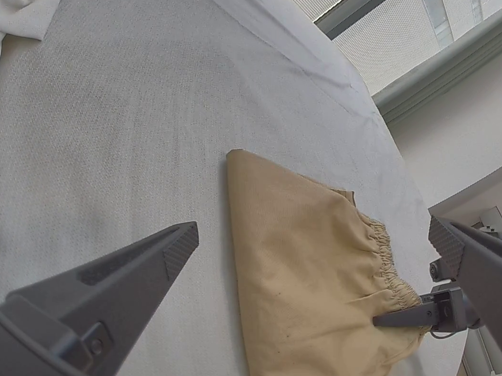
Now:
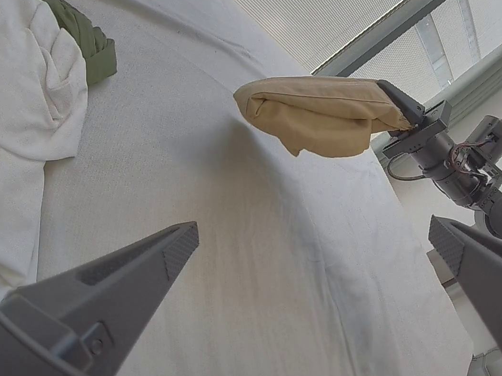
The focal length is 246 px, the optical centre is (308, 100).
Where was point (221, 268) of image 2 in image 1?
[211, 186]
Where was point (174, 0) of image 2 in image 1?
out of view
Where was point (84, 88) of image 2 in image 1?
out of view
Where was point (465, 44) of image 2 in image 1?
[467, 4]
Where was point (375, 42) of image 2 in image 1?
out of view
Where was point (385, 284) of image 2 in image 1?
[391, 230]
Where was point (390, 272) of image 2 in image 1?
[395, 219]
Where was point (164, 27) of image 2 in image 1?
out of view
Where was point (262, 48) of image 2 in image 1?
out of view
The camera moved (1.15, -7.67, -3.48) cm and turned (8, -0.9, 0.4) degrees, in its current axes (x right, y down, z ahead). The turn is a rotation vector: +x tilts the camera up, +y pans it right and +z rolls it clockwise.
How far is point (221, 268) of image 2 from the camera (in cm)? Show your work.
Match in image 1: (211, 186)
Lens distortion: too large to triangulate
Depth ≈ 22.4 cm
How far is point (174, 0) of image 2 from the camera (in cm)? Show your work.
Match in image 1: out of view, so can't triangulate
Depth ≈ 50.7 cm
